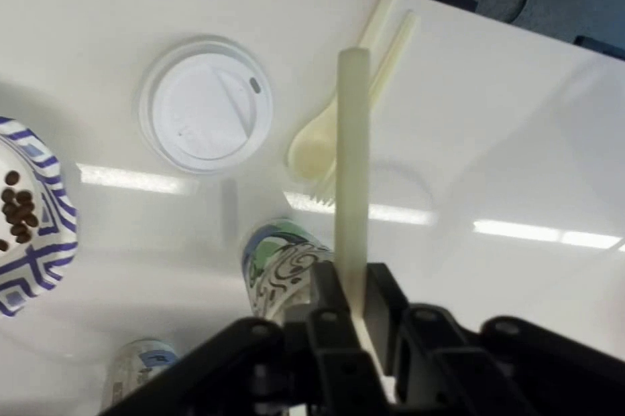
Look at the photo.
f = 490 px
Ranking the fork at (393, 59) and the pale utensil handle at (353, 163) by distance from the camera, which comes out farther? fork
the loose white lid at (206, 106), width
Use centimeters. 8.9
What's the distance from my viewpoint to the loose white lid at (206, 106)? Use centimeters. 31.7
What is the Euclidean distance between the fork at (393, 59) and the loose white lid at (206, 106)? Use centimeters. 14.3
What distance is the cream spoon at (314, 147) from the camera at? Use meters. 0.361
